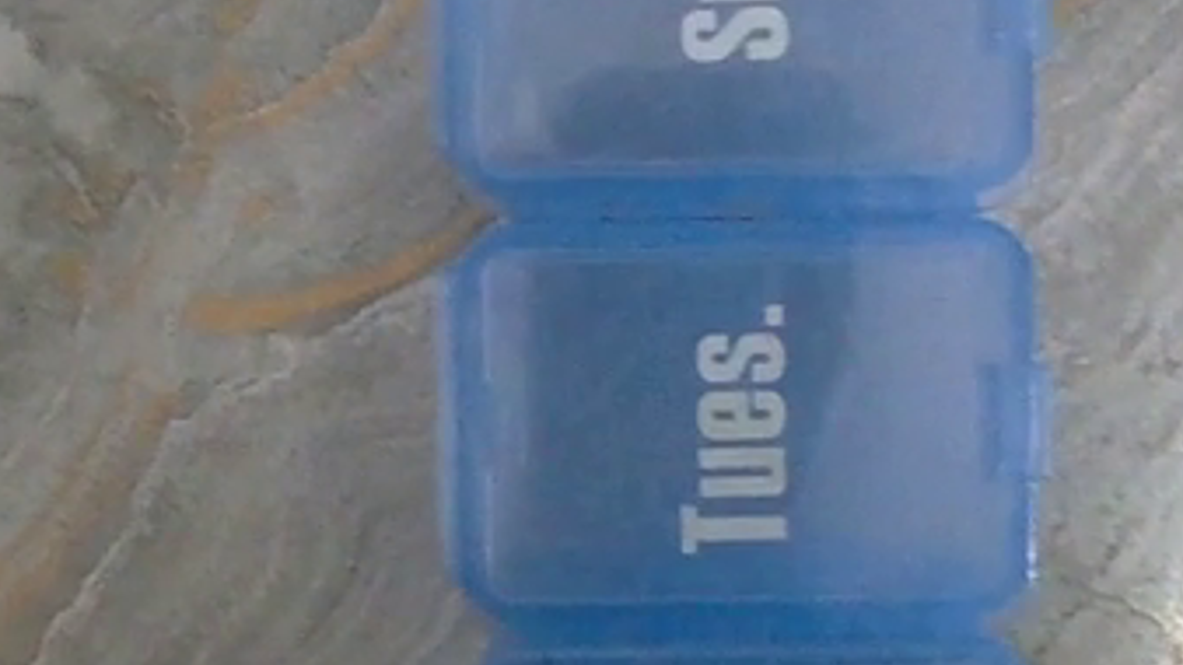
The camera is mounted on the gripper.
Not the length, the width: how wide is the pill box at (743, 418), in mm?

27 mm.

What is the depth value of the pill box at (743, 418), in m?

0.093 m.

